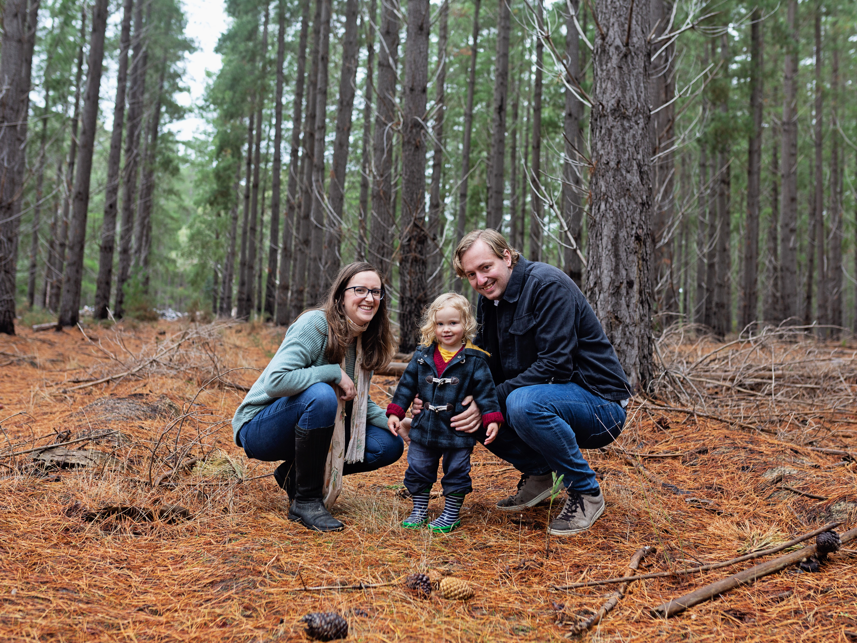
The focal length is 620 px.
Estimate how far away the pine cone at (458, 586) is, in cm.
228.9
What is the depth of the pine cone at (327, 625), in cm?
194.4
